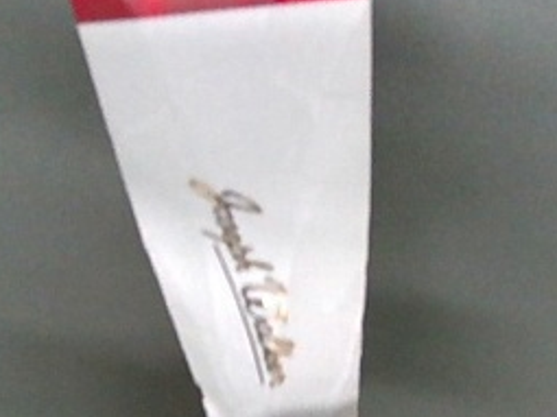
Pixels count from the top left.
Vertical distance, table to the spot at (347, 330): 10.4 cm
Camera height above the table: 21.7 cm
